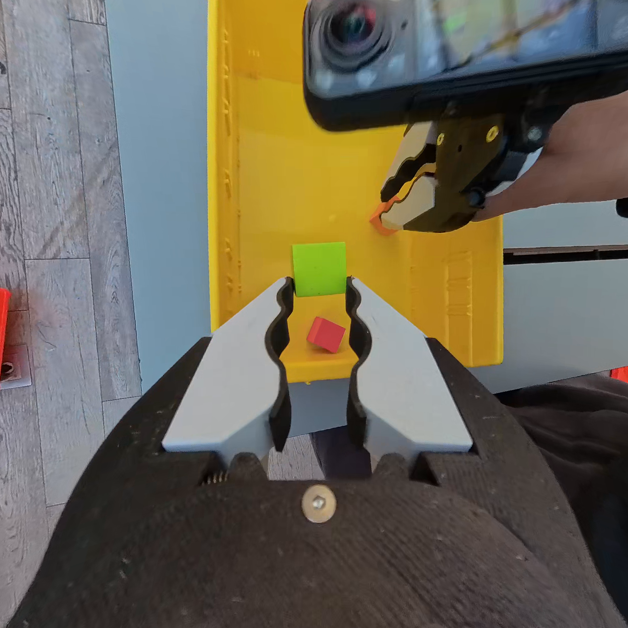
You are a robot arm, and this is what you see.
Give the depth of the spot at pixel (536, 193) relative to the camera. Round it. 15 centimetres
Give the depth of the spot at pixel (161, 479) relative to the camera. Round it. 6 centimetres
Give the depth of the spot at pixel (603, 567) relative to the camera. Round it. 21 centimetres
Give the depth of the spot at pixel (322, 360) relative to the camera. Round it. 24 centimetres
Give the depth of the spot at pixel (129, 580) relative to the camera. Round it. 4 centimetres
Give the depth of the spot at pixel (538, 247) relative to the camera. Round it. 37 centimetres
